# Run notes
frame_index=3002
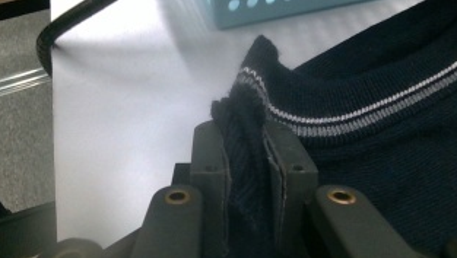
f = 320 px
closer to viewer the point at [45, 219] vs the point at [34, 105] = point at [45, 219]
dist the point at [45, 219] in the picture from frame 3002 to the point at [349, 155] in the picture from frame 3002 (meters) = 0.34
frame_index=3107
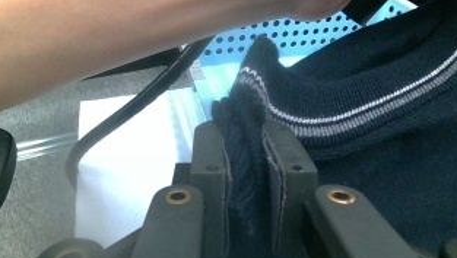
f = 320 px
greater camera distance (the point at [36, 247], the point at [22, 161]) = point at [22, 161]
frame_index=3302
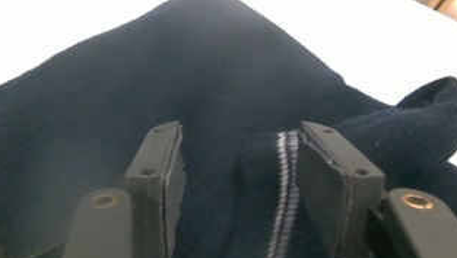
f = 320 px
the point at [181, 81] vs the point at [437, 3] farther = point at [437, 3]
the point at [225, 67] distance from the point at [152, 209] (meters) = 0.13
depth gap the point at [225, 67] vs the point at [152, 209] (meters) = 0.12
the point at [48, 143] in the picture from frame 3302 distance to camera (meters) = 0.15
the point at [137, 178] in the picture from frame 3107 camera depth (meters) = 0.29
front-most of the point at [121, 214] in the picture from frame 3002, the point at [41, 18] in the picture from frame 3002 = point at [121, 214] in the picture from frame 3002
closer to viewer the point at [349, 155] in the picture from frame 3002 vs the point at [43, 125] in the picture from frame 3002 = point at [349, 155] in the picture from frame 3002
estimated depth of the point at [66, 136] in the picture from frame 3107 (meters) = 1.23
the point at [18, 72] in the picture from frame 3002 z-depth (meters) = 1.17
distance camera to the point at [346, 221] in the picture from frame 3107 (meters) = 0.07
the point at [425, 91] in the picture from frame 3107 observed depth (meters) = 0.14
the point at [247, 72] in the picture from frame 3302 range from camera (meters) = 0.19
